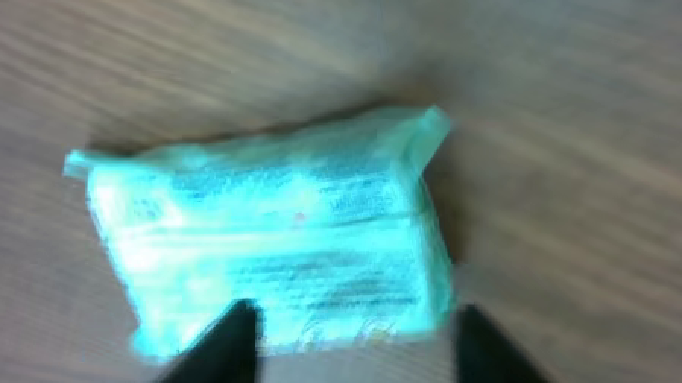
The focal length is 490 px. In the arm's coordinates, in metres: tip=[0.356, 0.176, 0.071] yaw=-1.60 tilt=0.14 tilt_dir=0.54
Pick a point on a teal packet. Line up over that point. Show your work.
Teal packet: at (283, 219)
Spot straight below the gripper: (384, 222)
Error right in the image ≈ -0.029 m
Error up in the image ≈ -0.002 m
Image right, in the arm's axes = (cos(yaw), sin(yaw)) = (cos(-1.60), sin(-1.60)) = (-0.029, -1.000)
Image up, in the arm's axes = (-sin(yaw), cos(yaw)) = (1.000, -0.029)
Move = error right · image right + error up · image up = -0.029 · (-0.029, -1.000) + (-0.002) · (1.000, -0.029) = (-0.001, 0.029) m
Goal = tip + move = (0.356, 0.176) + (-0.001, 0.029) = (0.355, 0.205) m
Length of the move = √((-0.001)² + 0.029²) = 0.029 m
Lined up before the move (within 0.02 m)? 0.029 ≥ 0.02, so no
